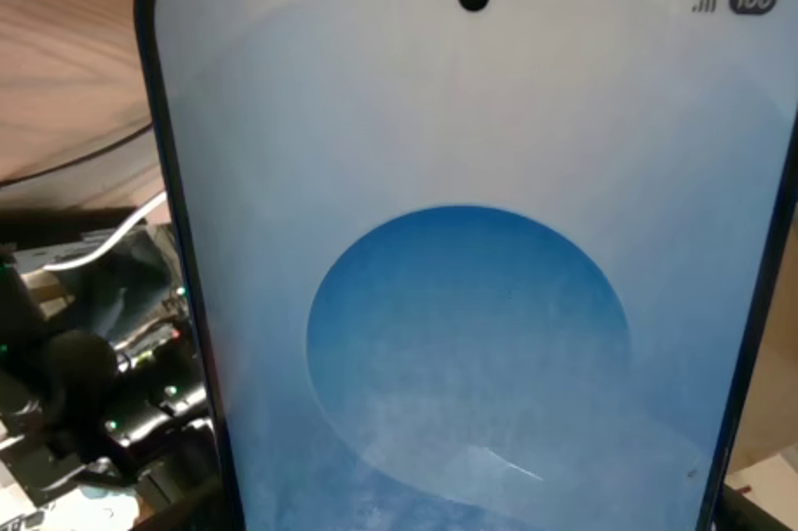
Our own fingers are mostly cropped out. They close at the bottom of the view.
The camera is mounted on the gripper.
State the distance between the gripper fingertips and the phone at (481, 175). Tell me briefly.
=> That's about 2.2 inches.
